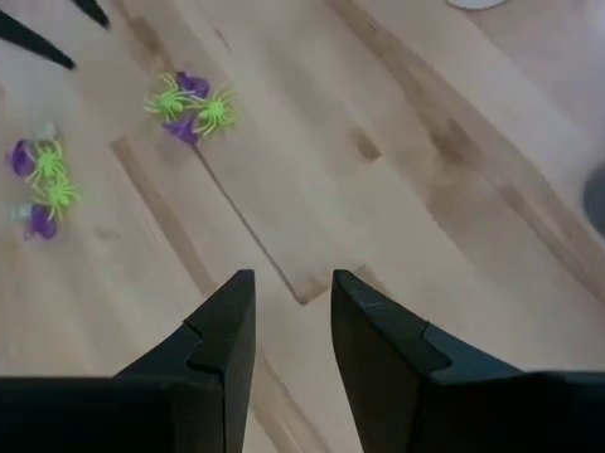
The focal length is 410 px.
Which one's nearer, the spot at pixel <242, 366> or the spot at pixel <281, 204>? spot at pixel <242, 366>
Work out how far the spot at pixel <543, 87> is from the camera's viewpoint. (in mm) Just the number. 234
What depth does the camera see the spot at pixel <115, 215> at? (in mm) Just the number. 246
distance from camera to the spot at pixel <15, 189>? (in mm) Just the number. 254
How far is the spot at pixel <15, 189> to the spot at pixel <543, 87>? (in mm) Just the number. 327
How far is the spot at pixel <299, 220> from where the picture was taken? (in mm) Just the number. 236
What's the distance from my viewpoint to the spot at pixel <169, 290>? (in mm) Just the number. 237
